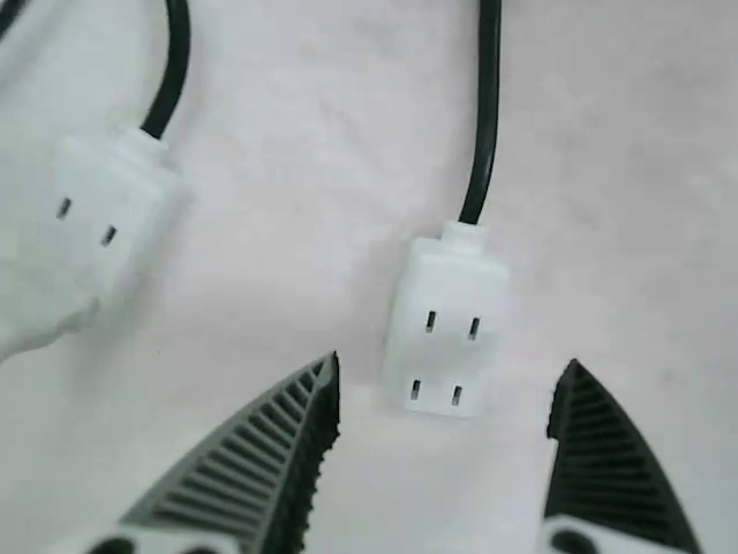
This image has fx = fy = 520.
Input: What's the depth of pixel (712, 498) in this frame, in inches? Reply in plain English.
Output: Roughly 7.3 inches from the viewpoint.
Input: I want to know how far pixel (213, 494) is from pixel (247, 526). In inches, please. Reply in plain English.
Output: Approximately 0.4 inches.
Input: I'm trying to figure out if pixel (245, 90) or pixel (247, 526) is closer to the camera. Which? Reply in plain English.
Output: Going with pixel (247, 526).
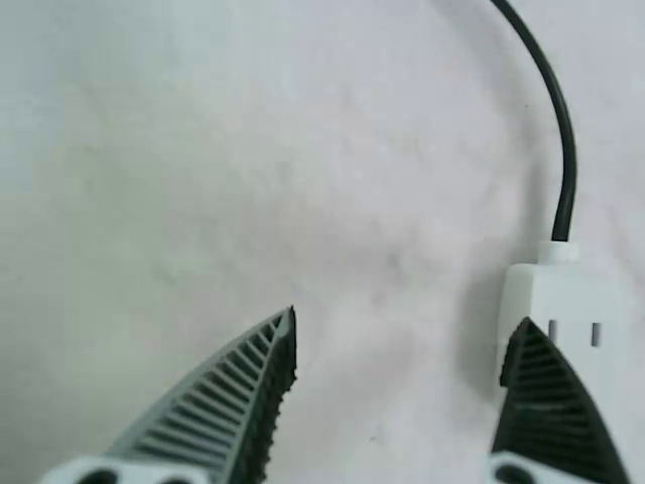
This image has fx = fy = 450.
Input: What's the depth of pixel (33, 326) in this frame, in inches? Reply in plain English.
Output: Roughly 6.3 inches from the viewpoint.
Input: I want to know how far pixel (33, 326) is from pixel (530, 169). In inches, please. Reply in plain English.
Output: Approximately 7.0 inches.
Input: I'm trying to figure out if pixel (585, 336) or pixel (155, 388) is closer to the camera. Which? Reply in plain English.
Output: Going with pixel (585, 336).
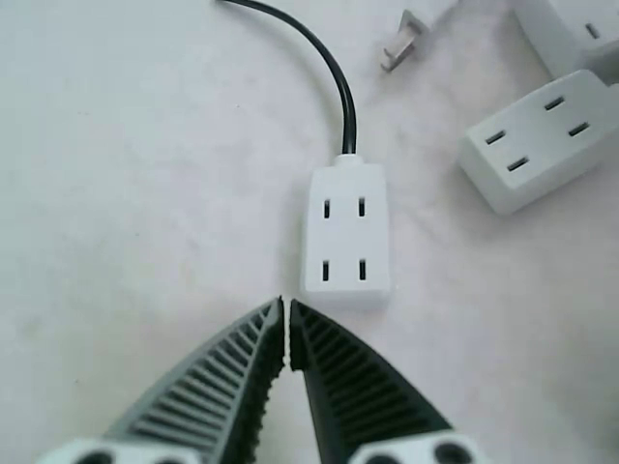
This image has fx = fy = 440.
Input: What's the depth of pixel (531, 31) in this frame, in inches? Reply in plain English.
Output: Roughly 6.7 inches from the viewpoint.
Input: I want to know how far pixel (472, 174) is from pixel (570, 342). In inches, please. Reply in plain English.
Output: Approximately 2.4 inches.
Input: I'm trying to figure out if pixel (223, 22) or pixel (593, 233) is closer to the camera. Which? Reply in plain English.
Output: Going with pixel (593, 233).
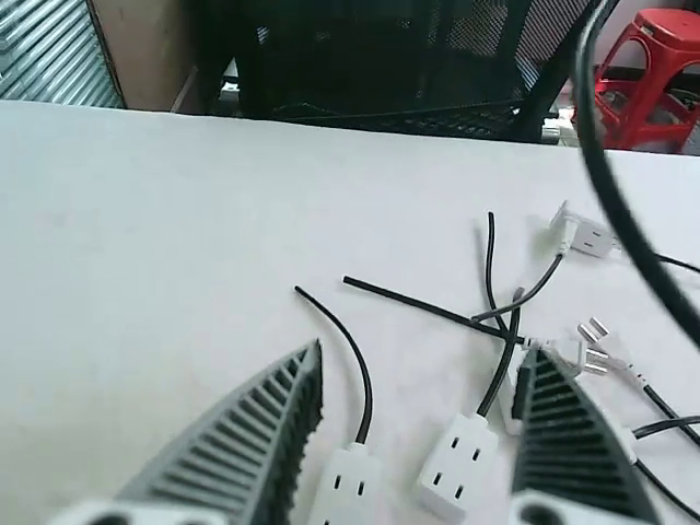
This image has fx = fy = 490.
Input: What's the depth of pixel (266, 229) in this frame, in inches? Reply in plain English.
Output: Roughly 15.1 inches from the viewpoint.
Input: I want to know how far pixel (245, 378) is from pixel (428, 407). In inches, please. Reply in plain English.
Output: Approximately 4.3 inches.
Input: I'm trying to figure out if pixel (505, 23) or pixel (503, 499) is closer to the camera. Which? Reply in plain English.
Output: Going with pixel (503, 499).
